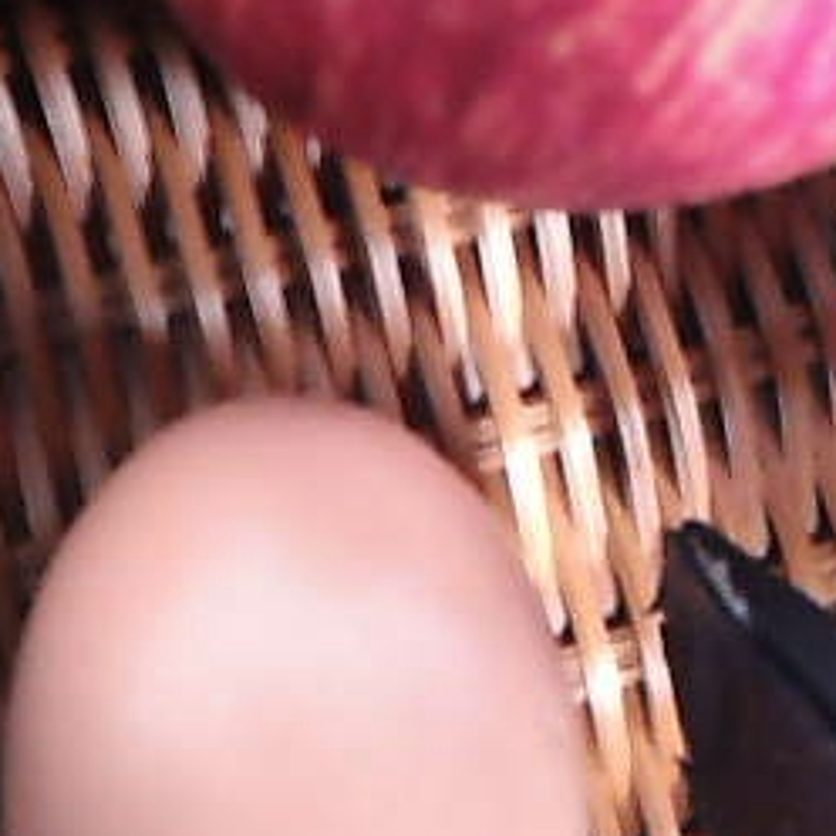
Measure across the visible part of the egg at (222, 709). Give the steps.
Real size ≈ 4.1 cm
Edges: (8, 709), (574, 709)
Size in pixels = 574 - 8 = 566 px
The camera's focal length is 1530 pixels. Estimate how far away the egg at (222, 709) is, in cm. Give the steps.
Depth = focal length * real size / size in pixels = 1530 * 4.1 / 566 = 11.1 cm
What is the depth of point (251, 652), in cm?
10.3
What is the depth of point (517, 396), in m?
0.14
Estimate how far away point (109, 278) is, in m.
0.14
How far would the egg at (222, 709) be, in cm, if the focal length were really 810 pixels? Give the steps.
Depth = focal length * real size / size in pixels = 810 * 4.1 / 566 = 5.9 cm
